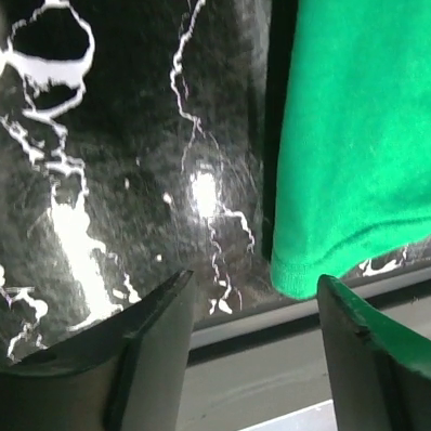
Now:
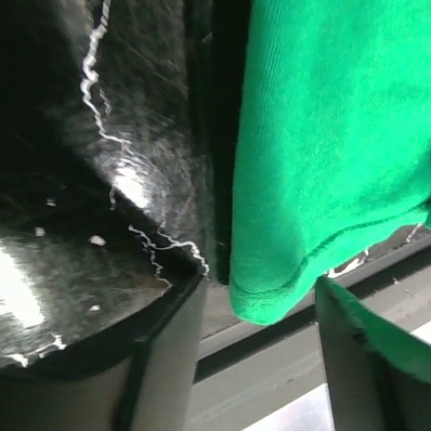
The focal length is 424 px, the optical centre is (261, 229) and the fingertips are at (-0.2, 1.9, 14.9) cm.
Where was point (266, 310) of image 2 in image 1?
[301, 284]
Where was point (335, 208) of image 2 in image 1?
[369, 201]
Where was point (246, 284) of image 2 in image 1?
[283, 255]
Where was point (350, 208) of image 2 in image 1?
[384, 204]
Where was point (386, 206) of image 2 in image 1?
[419, 206]
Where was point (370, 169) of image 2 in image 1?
[404, 170]
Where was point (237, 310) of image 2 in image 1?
[276, 281]
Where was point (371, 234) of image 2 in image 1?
[406, 233]
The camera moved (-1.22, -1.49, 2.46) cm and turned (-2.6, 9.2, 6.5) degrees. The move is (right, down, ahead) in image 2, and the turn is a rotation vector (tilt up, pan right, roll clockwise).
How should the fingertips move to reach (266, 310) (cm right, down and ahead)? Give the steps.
Same point in image 1: (301, 284)
Lens distortion: small
Without the rotation = (301, 284) rotated by (2.6, -9.2, -6.5) degrees = (238, 263)
Disparity in y = 263 - 310 = -47 px
Pixels from centre = 263 - 229 = 34 px
Depth = (focal length · move down - pixels from centre · move ahead) / disparity = (424 · (-1.49) - 34 · 2.46) / (-47) = (-631.76 - 83.64) / (-47) = -715.4 / (-47) = 15.2 cm
Right of the camera = (x - centre x) · depth / focal length = (266 - 261) · 15.2 / 424 = 0.2 cm
Down from the camera = (y - centre y) · depth / focal length = (310 - 229) · 15.2 / 424 = 2.9 cm
Offset = (right, down, depth) - fingertips = (0.2, 2.9, 15.2) - (-0.2, 1.9, 14.9) = (0.4, 1.0, 0.3) cm
If I closed now, would that point be between the fingertips? yes
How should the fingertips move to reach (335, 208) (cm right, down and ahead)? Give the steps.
Same point in image 1: (369, 201)
Lens distortion: small
Without the rotation = (369, 201) rotated by (2.6, -9.2, -6.5) degrees = (294, 175)
Disparity in x = 294 - 335 = -41 px
Pixels from centre = 294 - 261 = 33 px
Depth = (focal length · move right - pixels from centre · move ahead) / disparity = (424 · (-1.22) - 33 · 2.46) / (-41) = (-517.28 - 81.18) / (-41) = -598.46 / (-41) = 14.6 cm
Right of the camera = (x - centre x) · depth / focal length = (335 - 261) · 14.6 / 424 = 2.5 cm
Down from the camera = (y - centre y) · depth / focal length = (208 - 229) · 14.6 / 424 = -0.7 cm
Offset = (right, down, depth) - fingertips = (2.5, -0.7, 14.6) - (-0.2, 1.9, 14.9) = (2.7, -2.6, -0.3) cm
If I closed now, would that point be between the fingertips? no
